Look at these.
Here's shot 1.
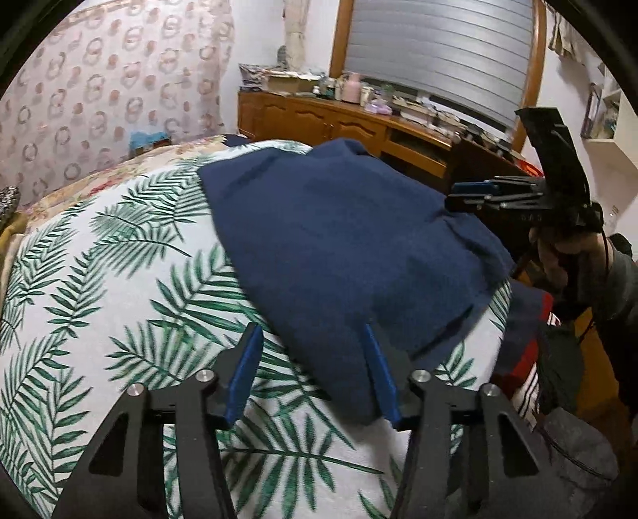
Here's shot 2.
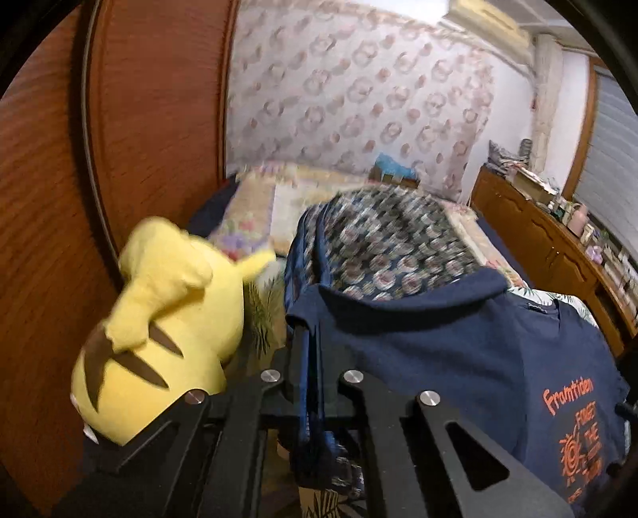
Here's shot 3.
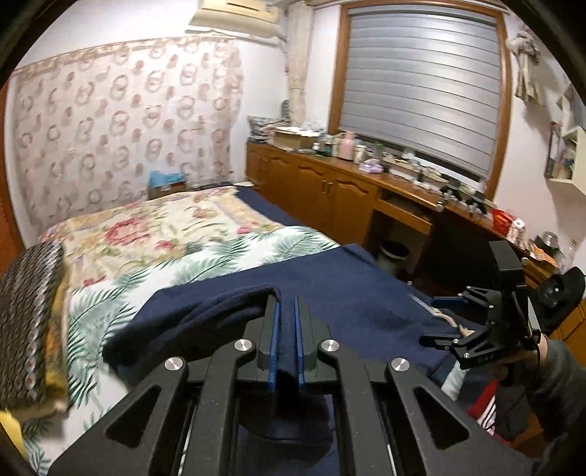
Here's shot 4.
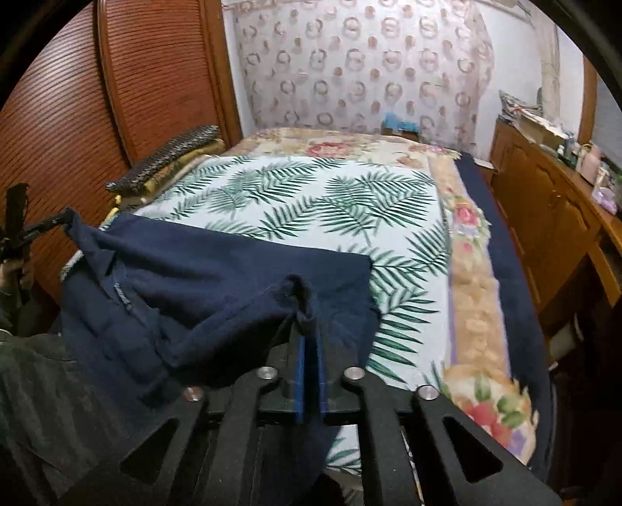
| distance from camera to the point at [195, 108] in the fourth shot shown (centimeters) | 99.1 |
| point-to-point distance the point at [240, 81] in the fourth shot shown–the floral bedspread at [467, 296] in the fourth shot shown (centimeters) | 253.3 |
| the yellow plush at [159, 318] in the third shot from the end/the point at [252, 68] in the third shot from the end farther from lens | point at [252, 68] in the third shot from the end |
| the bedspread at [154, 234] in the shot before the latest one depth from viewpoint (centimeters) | 89.7 |
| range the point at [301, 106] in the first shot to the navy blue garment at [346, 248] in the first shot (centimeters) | 163.9 |
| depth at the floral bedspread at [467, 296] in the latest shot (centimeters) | 46.7 |
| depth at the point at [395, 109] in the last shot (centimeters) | 163.1 |
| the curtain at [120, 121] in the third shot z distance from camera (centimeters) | 124.7 |
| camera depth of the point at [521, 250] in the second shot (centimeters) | 129.6 |
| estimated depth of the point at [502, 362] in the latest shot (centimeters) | 34.9 |
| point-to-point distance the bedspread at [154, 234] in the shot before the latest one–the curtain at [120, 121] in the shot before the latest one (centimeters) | 126.3 |
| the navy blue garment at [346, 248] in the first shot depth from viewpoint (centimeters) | 17.5 |
